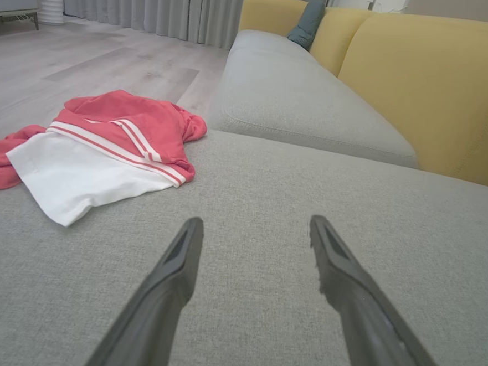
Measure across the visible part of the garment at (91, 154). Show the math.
True size ≈ 25.3 cm
Edges: (22, 179), (199, 116)
Size in pixels = √((199 - 22)² + (179 - 116)²) = 188 px
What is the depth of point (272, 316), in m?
0.204
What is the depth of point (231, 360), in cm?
17.8
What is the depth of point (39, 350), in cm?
16.0
